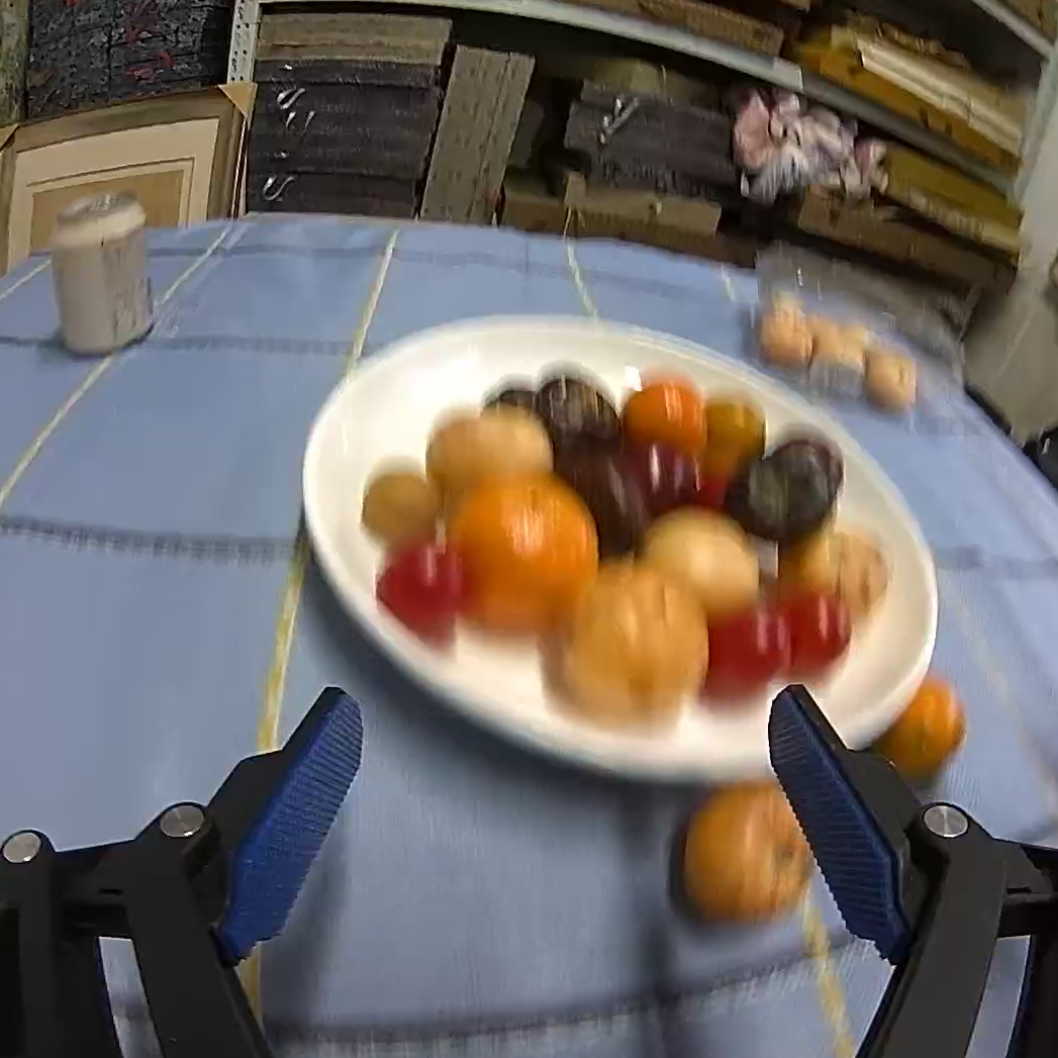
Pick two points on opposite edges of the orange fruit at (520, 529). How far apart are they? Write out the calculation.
Physical size ≈ 4.8 cm
Edge pixels: (506, 477), (547, 628)
Apparent size = sqrt((547 - 506)^2 + (628 - 477)^2) = 156 px
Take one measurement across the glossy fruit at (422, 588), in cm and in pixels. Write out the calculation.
Physical size ≈ 2.4 cm
Edge pixels: (380, 574), (463, 603)
Apparent size = sqrt((463 - 380)^2 + (603 - 574)^2) = 88 px
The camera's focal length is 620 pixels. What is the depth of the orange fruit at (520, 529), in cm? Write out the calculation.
Distance = focal length * physical size / apparent size = 620 * 4.8 / 156 = 19.1 cm
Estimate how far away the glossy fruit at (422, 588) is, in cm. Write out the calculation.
Distance = focal length * physical size / apparent size = 620 * 2.4 / 88 = 16.9 cm
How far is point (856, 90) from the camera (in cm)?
98.5
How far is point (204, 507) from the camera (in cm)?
22.1
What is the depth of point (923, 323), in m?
0.424
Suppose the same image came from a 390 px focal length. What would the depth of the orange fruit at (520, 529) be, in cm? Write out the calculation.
Distance = focal length * physical size / apparent size = 390 * 4.8 / 156 = 12.0 cm
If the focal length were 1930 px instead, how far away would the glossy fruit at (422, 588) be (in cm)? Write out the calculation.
Distance = focal length * physical size / apparent size = 1930 * 2.4 / 88 = 52.6 cm
